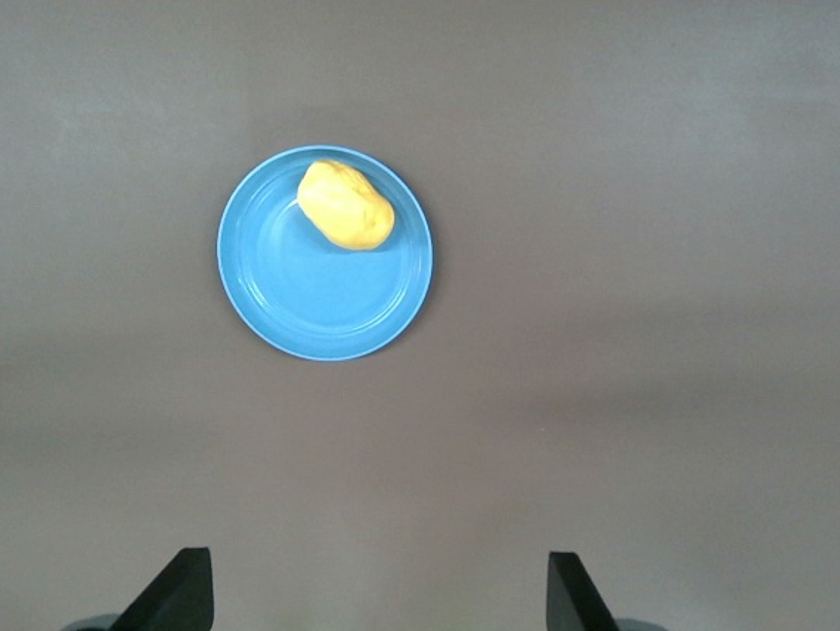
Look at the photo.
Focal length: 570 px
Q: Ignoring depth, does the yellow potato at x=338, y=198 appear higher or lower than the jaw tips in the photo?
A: Higher
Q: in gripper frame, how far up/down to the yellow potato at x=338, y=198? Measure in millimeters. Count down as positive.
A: -156
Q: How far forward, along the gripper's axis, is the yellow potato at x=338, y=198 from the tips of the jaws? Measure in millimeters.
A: 344
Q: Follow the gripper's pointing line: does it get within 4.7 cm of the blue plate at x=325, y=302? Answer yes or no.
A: No
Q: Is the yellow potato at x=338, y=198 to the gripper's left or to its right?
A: left
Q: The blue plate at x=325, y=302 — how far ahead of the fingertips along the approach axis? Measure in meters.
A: 0.407
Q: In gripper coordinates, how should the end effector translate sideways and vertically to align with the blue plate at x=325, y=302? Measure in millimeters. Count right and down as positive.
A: -81, -67
